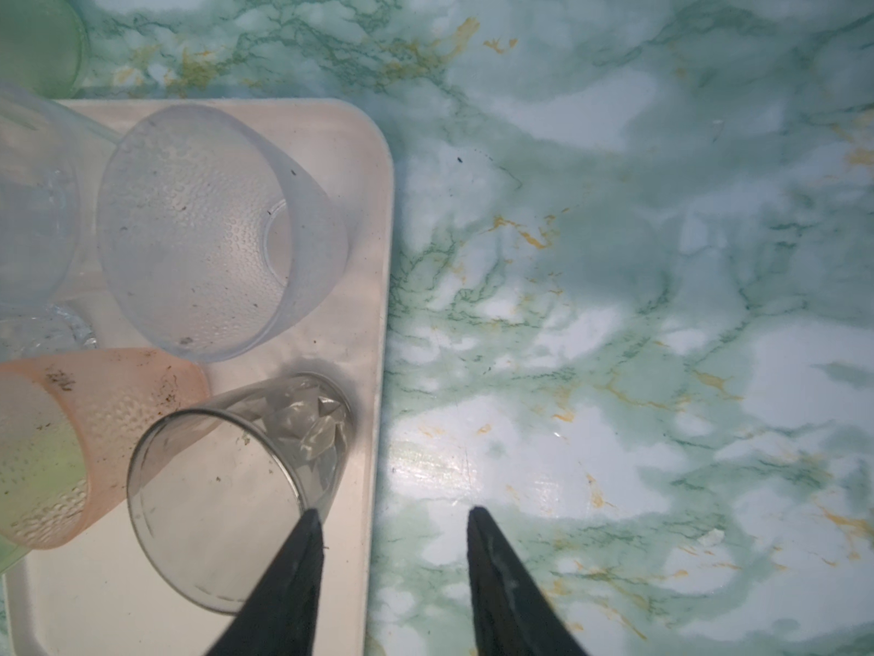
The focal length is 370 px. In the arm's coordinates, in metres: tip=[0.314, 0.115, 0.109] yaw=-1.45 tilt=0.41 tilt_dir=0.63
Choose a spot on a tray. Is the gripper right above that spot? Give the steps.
Tray: at (92, 602)
Where the gripper would land: (427, 399)
Error right in the image ≈ -0.240 m
Error up in the image ≈ -0.158 m
Image right, in the arm's axes = (cos(yaw), sin(yaw)) = (cos(-1.45), sin(-1.45)) = (0.121, -0.993)
Image up, in the arm's axes = (-sin(yaw), cos(yaw)) = (0.993, 0.121)
Move = error right · image right + error up · image up = -0.240 · (0.121, -0.993) + (-0.158) · (0.993, 0.121) = (-0.186, 0.219) m
New position = tip + move = (0.314, 0.115) + (-0.186, 0.219) = (0.128, 0.334) m
Distance to move = √((-0.186)² + 0.219²) = 0.287 m
Lined up (within 0.02 m)? 0.287 ≥ 0.02, so no
